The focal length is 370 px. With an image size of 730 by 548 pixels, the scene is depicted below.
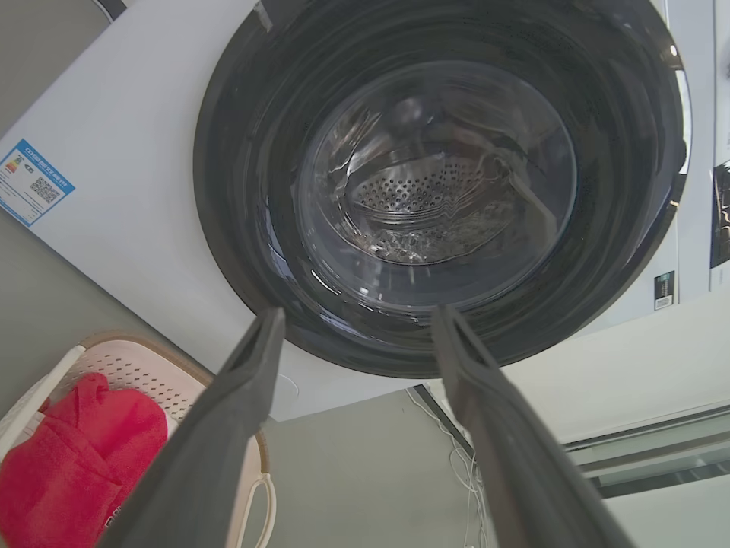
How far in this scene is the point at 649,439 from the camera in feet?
5.04

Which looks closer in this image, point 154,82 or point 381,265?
point 154,82

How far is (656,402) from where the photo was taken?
1374 mm

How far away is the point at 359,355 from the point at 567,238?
0.971 feet

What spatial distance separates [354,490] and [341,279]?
0.63 metres

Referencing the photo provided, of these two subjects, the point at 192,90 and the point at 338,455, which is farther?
the point at 338,455

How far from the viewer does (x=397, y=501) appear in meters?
0.99

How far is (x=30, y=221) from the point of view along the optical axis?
0.42m

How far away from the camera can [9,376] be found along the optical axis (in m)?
0.38

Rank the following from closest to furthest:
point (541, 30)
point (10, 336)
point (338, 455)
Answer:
point (541, 30), point (10, 336), point (338, 455)

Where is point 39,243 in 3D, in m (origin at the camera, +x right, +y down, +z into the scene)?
(-0.415, -0.039, 0.450)

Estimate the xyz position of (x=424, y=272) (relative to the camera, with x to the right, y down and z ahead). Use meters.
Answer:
(0.081, -0.003, 0.506)

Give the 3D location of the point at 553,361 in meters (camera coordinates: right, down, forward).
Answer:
(0.635, 0.297, 1.249)

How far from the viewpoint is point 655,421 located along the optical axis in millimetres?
1462

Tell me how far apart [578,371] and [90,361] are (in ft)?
4.52

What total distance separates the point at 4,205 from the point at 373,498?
919 millimetres

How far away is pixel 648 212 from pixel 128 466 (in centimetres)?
58.2

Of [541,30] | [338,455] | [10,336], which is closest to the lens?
[541,30]

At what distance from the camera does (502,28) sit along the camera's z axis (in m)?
0.28

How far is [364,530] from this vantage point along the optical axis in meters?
0.84

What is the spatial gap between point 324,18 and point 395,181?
0.20 meters

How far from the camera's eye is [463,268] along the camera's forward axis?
494 mm

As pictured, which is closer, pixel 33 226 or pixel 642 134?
pixel 642 134
